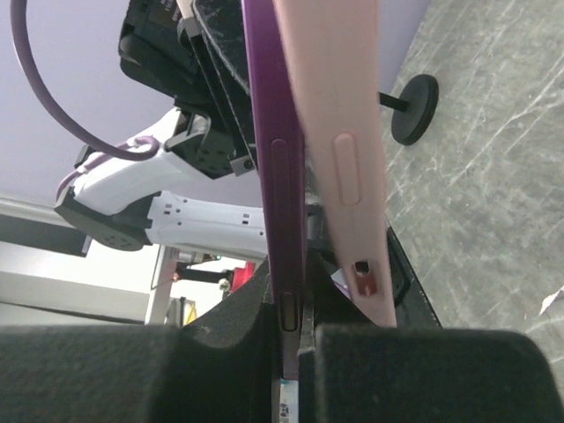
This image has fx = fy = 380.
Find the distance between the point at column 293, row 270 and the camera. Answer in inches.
3.5in
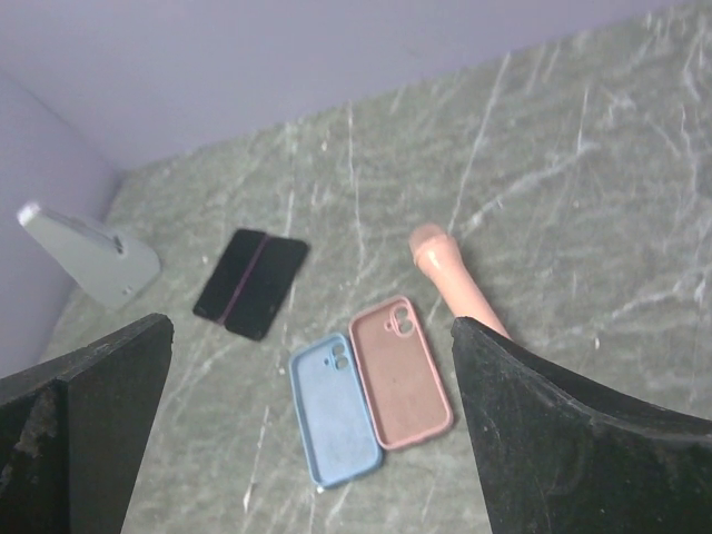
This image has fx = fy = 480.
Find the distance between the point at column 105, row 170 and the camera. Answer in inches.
39.3in
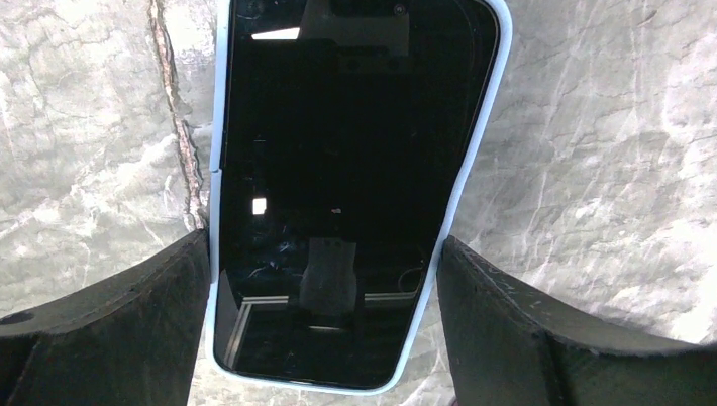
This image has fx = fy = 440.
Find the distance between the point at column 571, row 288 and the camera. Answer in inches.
6.6in
